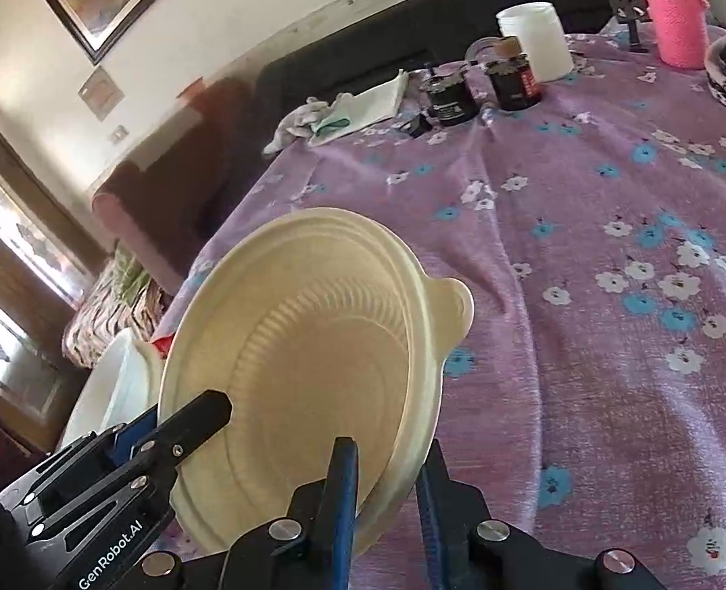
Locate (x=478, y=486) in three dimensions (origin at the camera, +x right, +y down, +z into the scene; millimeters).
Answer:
(60, 98, 191)

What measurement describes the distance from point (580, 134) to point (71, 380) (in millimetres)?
3445

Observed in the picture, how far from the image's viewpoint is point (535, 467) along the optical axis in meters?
0.182

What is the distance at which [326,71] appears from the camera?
1574 millimetres

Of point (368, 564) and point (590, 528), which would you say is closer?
point (590, 528)

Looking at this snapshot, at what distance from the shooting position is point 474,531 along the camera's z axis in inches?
2.84

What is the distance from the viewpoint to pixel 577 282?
25.6 cm

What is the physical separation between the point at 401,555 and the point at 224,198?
1.619 metres

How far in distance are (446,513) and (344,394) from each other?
3.54 inches

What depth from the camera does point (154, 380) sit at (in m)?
0.266

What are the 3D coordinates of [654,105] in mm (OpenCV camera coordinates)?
(316, -223, 341)

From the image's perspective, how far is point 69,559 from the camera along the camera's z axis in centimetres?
8.4

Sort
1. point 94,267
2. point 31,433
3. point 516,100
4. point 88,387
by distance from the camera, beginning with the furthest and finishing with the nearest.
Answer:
1. point 94,267
2. point 31,433
3. point 516,100
4. point 88,387

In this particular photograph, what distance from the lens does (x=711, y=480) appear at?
0.420 feet

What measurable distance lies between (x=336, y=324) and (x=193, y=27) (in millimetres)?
2244

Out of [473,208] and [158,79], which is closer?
[473,208]

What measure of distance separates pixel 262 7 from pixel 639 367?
6.854 ft

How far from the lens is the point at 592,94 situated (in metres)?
0.404

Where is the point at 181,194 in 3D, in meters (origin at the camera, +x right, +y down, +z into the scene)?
(-0.718, -0.413, 1.509)

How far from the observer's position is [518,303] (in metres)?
0.258

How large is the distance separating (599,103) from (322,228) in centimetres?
40.6

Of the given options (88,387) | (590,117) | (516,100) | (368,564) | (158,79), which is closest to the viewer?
(368,564)

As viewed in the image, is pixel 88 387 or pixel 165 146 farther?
pixel 165 146
